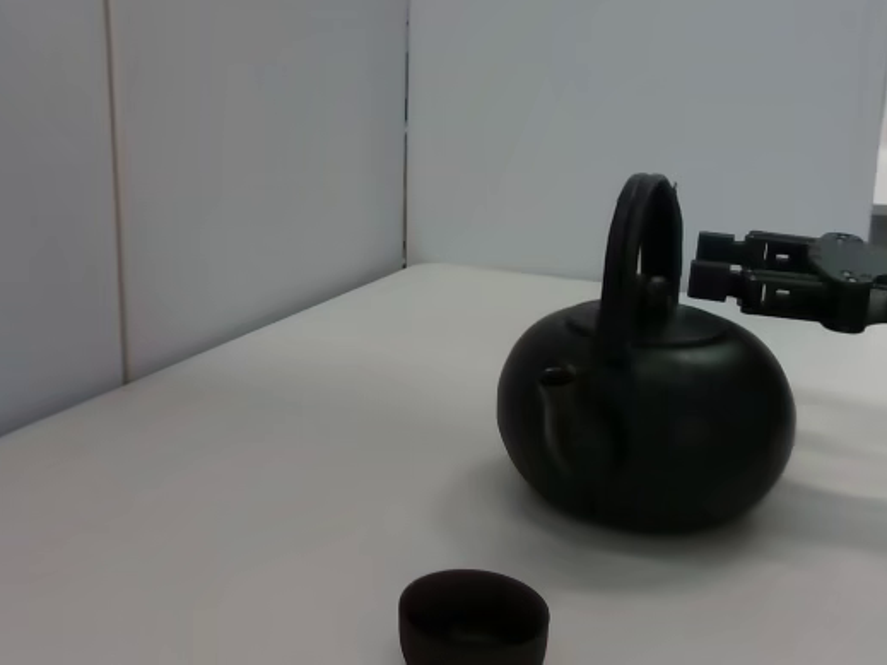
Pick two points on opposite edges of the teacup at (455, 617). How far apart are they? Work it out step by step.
Actual span ≈ 5.3 cm
Edge pixels: (399, 617), (549, 617)
Apparent span = 549 - 399 = 150 px
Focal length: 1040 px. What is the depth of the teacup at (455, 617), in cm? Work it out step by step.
Depth = focal length · actual span / apparent span = 1040 · 5.3 / 150 = 36.7 cm
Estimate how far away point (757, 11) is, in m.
0.834
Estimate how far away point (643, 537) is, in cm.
46.9
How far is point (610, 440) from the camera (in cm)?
43.9
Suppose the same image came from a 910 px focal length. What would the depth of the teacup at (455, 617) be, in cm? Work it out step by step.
Depth = focal length · actual span / apparent span = 910 · 5.3 / 150 = 32.2 cm
